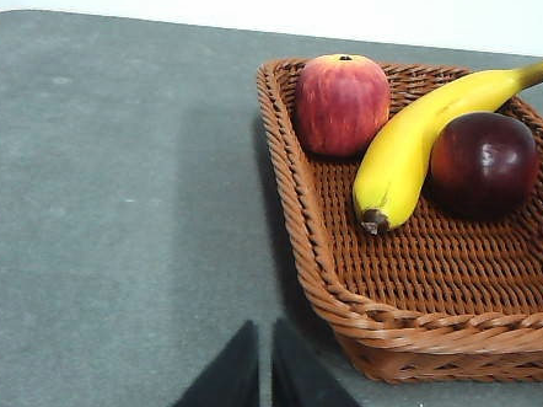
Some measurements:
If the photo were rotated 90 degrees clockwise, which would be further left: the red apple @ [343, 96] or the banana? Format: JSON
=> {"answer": "the banana"}
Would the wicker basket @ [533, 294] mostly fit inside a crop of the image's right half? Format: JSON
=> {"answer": "yes"}
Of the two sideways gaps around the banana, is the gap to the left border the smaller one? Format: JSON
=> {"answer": "no"}
